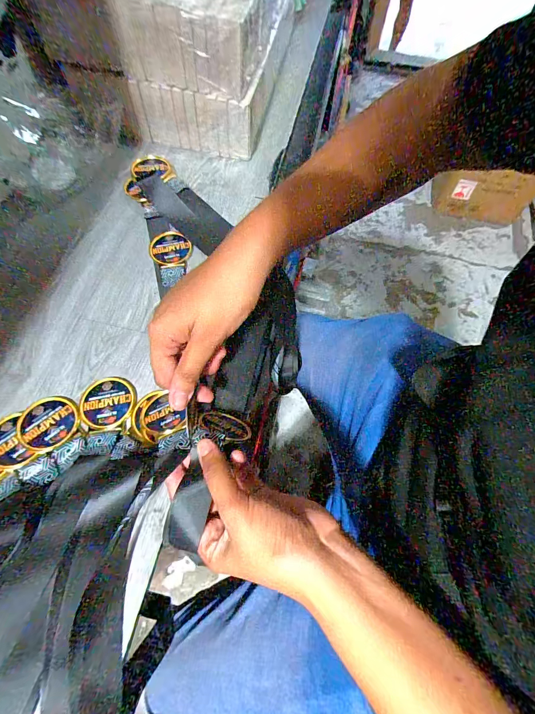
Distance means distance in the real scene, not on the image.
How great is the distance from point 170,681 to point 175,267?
475 millimetres

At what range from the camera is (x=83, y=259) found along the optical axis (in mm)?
373

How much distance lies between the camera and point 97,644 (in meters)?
0.221

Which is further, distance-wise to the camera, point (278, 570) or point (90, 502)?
point (90, 502)

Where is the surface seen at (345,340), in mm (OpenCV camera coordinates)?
(120, -26, 501)

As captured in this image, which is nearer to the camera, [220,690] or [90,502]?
[90,502]

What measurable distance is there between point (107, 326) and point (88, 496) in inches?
6.63

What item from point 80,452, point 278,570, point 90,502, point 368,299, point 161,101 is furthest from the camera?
point 368,299

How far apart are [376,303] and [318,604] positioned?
123.1cm

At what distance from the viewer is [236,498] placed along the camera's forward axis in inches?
8.07

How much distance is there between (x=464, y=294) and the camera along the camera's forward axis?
4.211 ft

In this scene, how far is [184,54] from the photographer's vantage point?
14.19 inches

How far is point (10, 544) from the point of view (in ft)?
0.742

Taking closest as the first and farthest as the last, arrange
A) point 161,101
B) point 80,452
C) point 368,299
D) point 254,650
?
point 80,452
point 254,650
point 161,101
point 368,299

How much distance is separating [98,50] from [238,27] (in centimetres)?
17.5

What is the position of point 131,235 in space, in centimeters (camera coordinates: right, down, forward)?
(-16.3, -14.5, 38.6)

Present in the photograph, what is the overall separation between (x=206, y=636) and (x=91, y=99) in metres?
0.669

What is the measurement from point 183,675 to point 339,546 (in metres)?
0.334

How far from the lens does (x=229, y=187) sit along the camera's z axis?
1.397 ft

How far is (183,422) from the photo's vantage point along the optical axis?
266mm

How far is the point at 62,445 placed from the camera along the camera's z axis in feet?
0.907

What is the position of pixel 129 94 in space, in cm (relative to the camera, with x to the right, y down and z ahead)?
(-17.4, -33.0, 40.7)

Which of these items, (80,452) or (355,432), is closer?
(80,452)
